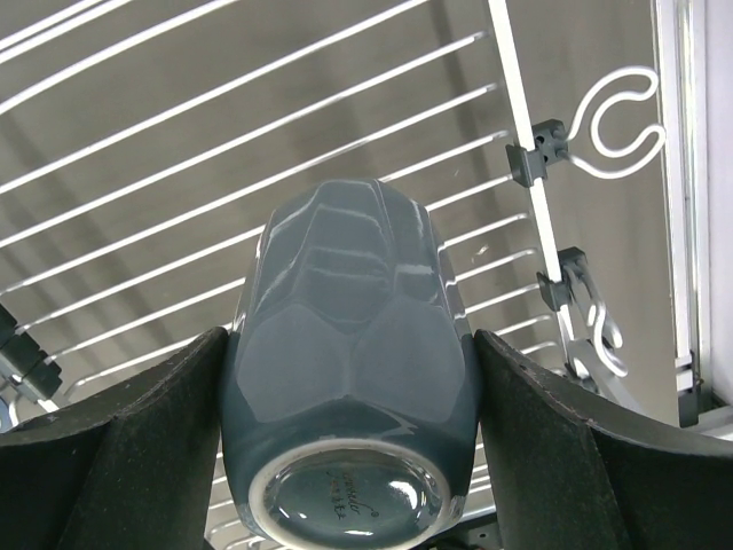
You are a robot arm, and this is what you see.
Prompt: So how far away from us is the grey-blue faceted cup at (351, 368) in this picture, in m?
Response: 0.099 m

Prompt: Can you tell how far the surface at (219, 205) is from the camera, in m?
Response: 0.277 m

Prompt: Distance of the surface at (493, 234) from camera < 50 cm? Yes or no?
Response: yes

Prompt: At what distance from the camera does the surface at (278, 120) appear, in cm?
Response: 25.8 cm

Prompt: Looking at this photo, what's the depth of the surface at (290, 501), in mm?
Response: 106 mm

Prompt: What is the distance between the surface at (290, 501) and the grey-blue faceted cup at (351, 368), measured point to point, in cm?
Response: 3.7 cm

